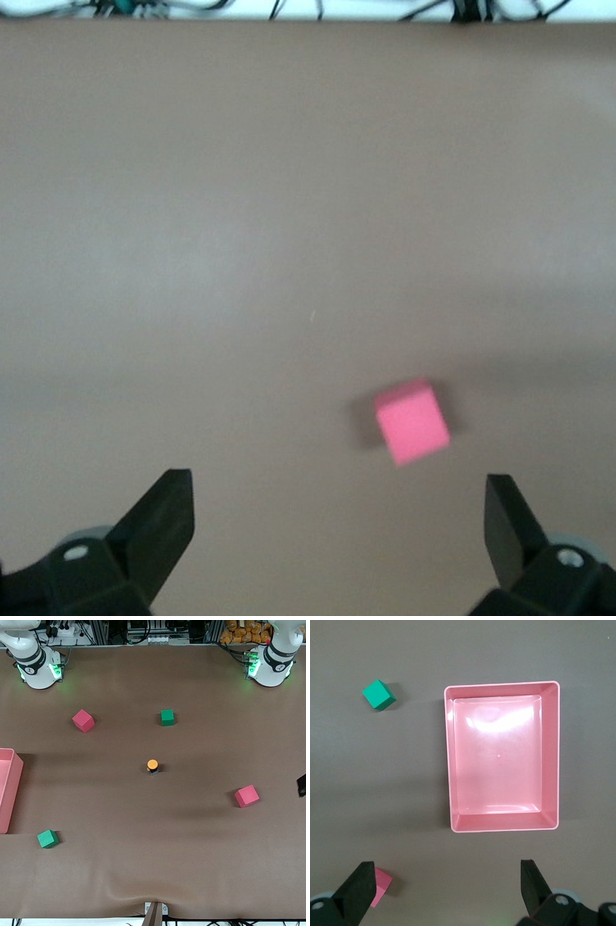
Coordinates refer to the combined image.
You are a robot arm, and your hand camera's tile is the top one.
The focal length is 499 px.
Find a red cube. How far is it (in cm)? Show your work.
Position in the image: (411, 421)
Endpoints: (399, 393), (425, 454)
Size in pixels = √((425 - 399)² + (454 - 393)²) = 66 px
True size ≈ 6.7 cm
Distance from the camera = focal length · true size / size in pixels = 499 · 6.7 / 66 = 50.7 cm
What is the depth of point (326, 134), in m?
0.536
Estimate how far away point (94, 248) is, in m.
0.537
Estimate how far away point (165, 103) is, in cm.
52.9
